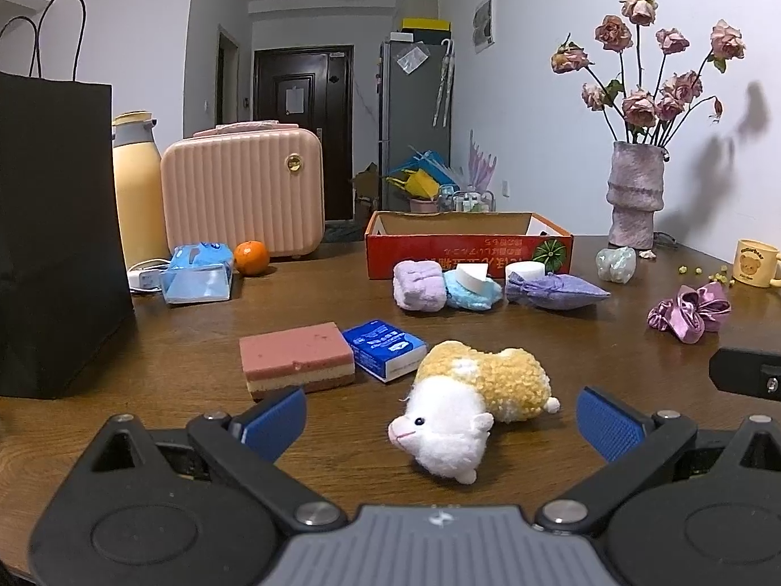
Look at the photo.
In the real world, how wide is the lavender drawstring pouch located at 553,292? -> Around 0.045m
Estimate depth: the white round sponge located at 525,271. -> Around 0.592m
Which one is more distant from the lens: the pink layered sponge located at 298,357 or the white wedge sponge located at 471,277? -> The white wedge sponge
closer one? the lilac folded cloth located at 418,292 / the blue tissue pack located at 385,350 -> The blue tissue pack
